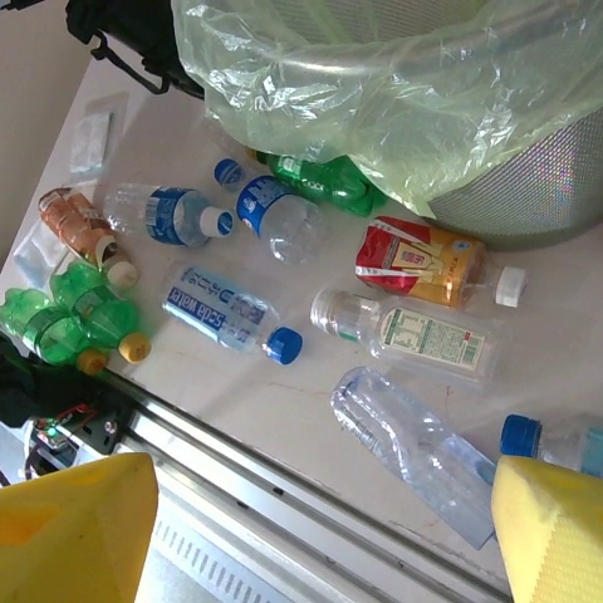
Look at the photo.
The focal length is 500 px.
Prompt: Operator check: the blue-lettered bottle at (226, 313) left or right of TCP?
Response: Left.

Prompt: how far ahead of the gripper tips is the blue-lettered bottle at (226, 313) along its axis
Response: Approx. 13.2 inches.

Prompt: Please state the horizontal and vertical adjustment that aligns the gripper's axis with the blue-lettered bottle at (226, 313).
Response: Left 3.5 inches; down 5.7 inches.

